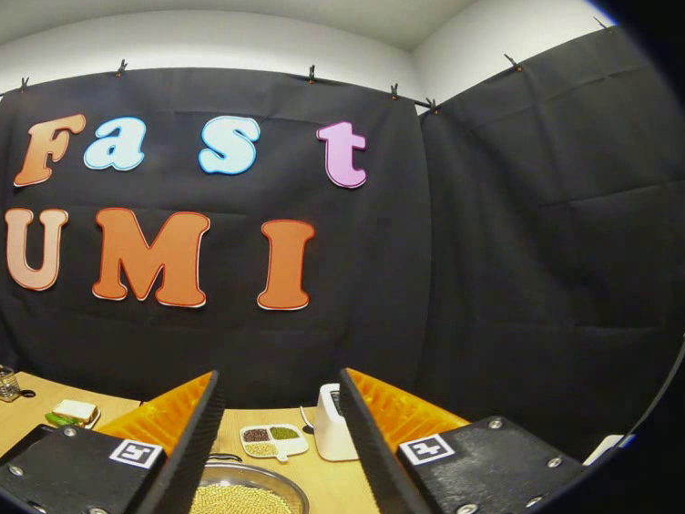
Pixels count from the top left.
**How much distance separates the camera from the white appliance near (x=332, y=433) (cm)? Number only.**
46.8

**Is the spot at (x=494, y=177) nearer to the point the photo was taken from than the packet near (x=73, y=413)?**
No.

**Check whether the distance from the camera to the white divided dish near (x=273, y=438) is below 40 centimetres.**
No.

**Compute the depth of the spot at (x=100, y=205) in camera coordinates. Report lengths in cm. Number only.**
61.0

**I'd like to know which is nearer the camera: the spot at (x=233, y=346) or the spot at (x=342, y=168).**
spot at (x=233, y=346)

**Where along the depth axis is the spot at (x=390, y=287), counting from the camera (cm)? Number only.**
99.2

**Would you say the spot at (x=160, y=63) or the spot at (x=278, y=436) is farther from the camera?**
spot at (x=160, y=63)

